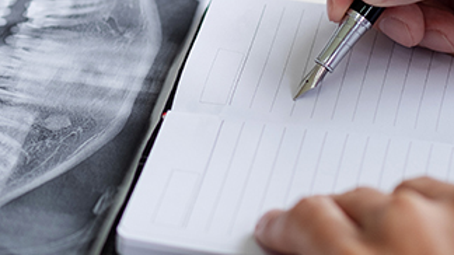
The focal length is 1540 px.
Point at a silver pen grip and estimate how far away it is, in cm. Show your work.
Position in the image: (344, 39)
Edge pixels: (322, 66), (360, 14)
Size in the image = √((360 - 322)² + (66 - 14)²) = 64 px
Actual size ≈ 2.3 cm
Depth = focal length · actual size / size in the image = 1540 · 2.3 / 64 = 55.3 cm
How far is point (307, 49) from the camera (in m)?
0.574
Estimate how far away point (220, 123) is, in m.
0.538
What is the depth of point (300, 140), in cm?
53.1
